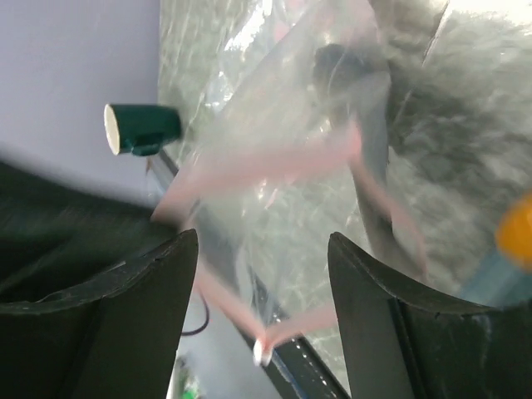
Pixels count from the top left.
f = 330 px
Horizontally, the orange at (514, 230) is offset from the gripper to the right.
